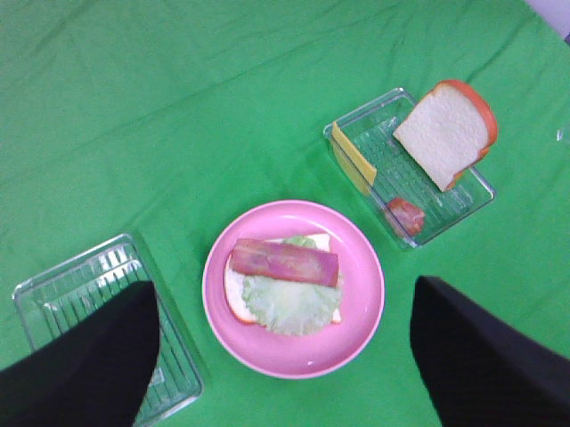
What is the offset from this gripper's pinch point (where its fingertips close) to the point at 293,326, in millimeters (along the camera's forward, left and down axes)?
(374, -12, 118)

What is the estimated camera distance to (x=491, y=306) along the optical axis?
0.544 metres

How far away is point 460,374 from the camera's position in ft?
0.307

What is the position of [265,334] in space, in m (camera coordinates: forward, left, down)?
(0.508, 0.020, 0.161)

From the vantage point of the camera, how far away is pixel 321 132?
2.061ft

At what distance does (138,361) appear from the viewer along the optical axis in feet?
0.343

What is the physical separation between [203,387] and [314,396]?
0.404 feet

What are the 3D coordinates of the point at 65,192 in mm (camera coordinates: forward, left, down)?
(568, 279, -2)

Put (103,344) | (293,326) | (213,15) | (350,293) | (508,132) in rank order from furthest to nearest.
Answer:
(213,15)
(508,132)
(350,293)
(293,326)
(103,344)

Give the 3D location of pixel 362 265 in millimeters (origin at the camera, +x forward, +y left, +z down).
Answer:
(535, -96, 87)

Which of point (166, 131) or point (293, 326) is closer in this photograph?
point (293, 326)

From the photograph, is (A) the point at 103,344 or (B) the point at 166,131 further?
(B) the point at 166,131

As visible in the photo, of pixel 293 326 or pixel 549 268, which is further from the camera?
pixel 549 268

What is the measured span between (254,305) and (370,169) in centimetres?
20.9

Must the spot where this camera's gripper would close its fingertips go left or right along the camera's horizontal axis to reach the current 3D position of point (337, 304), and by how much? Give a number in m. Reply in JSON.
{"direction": "right", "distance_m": 0.063}

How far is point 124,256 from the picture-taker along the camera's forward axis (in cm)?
53.8

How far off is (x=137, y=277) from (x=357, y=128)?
357 mm

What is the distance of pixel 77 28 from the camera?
2.217ft

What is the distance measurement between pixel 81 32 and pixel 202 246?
0.393 meters

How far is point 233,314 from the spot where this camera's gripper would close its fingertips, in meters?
0.400

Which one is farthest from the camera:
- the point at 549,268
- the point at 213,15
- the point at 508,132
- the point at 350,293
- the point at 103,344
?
the point at 213,15

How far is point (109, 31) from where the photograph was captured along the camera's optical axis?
2.222ft

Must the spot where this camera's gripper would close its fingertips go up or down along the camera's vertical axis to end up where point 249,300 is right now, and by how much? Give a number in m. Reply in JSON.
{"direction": "down", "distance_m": 0.090}

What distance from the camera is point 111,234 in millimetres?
549

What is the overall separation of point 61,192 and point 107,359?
0.541m

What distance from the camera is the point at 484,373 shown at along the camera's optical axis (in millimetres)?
84

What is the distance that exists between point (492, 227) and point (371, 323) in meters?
0.222
